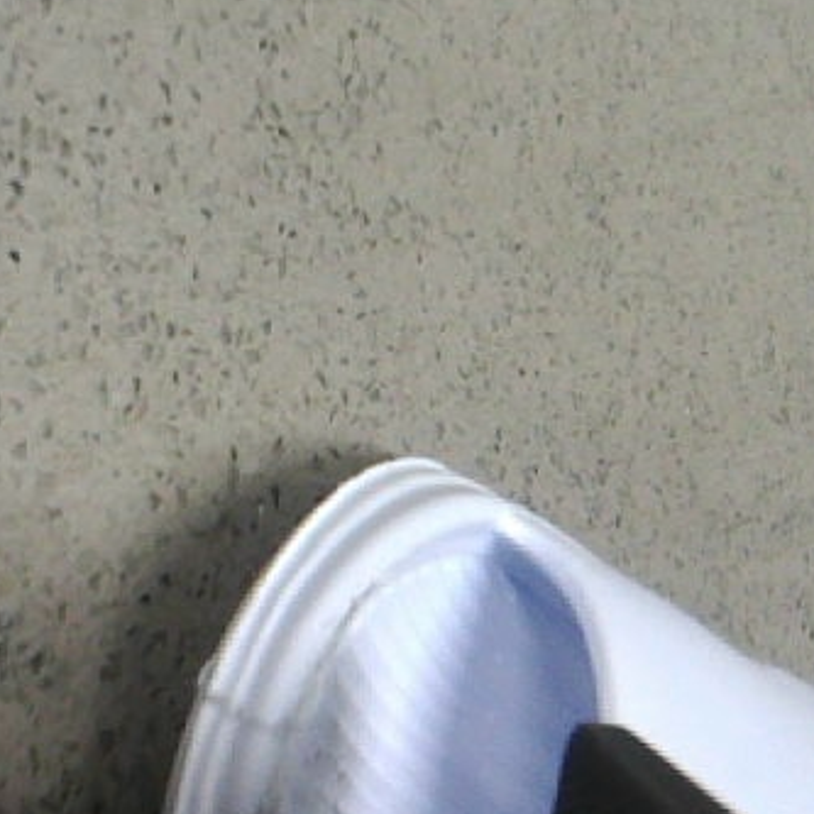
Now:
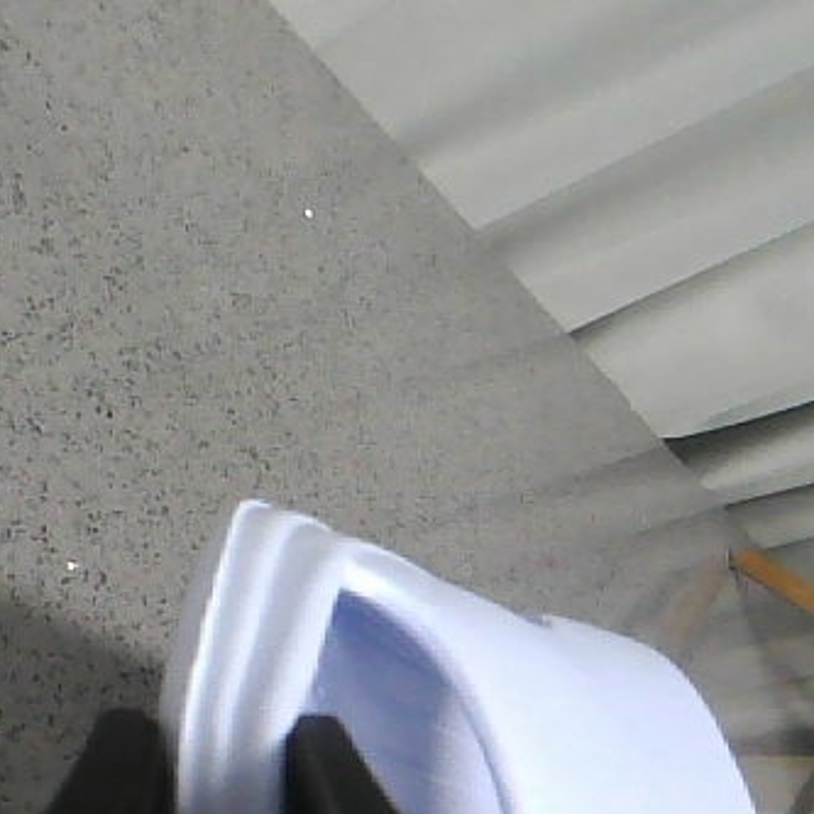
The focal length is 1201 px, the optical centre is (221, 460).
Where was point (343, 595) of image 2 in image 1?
moved
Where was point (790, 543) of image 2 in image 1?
out of view
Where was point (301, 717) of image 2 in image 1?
moved
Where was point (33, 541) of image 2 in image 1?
hidden
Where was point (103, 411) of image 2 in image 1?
[809, 629]
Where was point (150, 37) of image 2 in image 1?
out of view
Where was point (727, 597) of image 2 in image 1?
out of view
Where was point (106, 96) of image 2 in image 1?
out of view
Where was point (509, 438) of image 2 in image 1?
out of view
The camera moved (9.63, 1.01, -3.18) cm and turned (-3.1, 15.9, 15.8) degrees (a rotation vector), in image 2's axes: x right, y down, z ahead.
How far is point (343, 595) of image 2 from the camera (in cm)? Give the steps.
Match in image 1: it moved, so can't triangulate
Depth ≈ 12.7 cm
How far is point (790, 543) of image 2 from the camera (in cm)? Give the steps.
Match in image 1: out of view, so can't triangulate
Depth ≈ 110.0 cm
